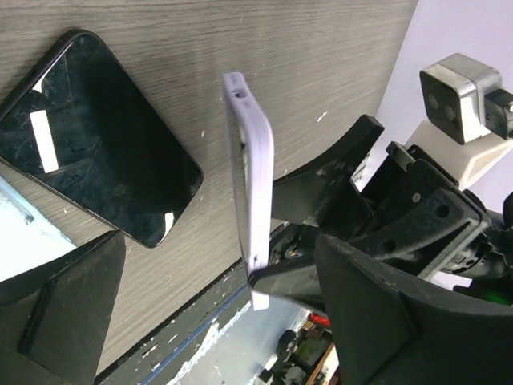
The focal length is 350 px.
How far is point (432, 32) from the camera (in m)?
0.588
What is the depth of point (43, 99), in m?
0.150
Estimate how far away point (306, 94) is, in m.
0.376
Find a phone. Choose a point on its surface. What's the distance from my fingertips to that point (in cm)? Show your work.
Where the fingertips would meet: pixel (216, 236), depth ≈ 14.9 cm
Phone: pixel (76, 131), depth ≈ 16.9 cm
Ahead = object depth - fingertip depth = 16.9 - 14.9 = 2.0 cm
Right of the fingertips ≈ -6.9 cm
Down from the fingertips ≈ -4.8 cm
Total distance = √(ahead² + right² + down²) = √(2.0² + (-6.9)² + (-4.8)²) = 8.6 cm
